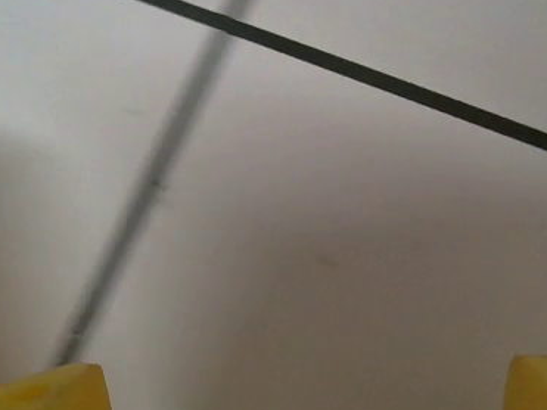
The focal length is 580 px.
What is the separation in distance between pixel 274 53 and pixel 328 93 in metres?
0.016

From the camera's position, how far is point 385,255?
12.6cm

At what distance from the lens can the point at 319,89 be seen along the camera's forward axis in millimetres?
134

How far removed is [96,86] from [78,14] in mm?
21

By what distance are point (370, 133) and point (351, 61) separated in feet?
0.060

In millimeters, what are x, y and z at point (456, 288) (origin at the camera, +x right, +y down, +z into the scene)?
(39, 18, 123)

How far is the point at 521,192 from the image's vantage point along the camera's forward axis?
0.408ft

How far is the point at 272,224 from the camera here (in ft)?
0.428

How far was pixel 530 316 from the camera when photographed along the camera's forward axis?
0.120 m

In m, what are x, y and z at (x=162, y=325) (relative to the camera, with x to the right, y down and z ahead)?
(-0.024, 0.026, 0.130)

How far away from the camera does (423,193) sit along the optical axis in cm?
12.7

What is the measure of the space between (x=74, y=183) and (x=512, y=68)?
105 millimetres

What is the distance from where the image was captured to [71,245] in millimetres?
136

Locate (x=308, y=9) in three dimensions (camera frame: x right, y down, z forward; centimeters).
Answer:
(0.9, -4.7, 13.8)

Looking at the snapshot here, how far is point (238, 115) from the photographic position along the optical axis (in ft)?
0.446

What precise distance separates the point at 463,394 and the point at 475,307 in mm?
18

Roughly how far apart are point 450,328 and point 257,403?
4.3 centimetres

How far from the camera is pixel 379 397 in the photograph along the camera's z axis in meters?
0.121
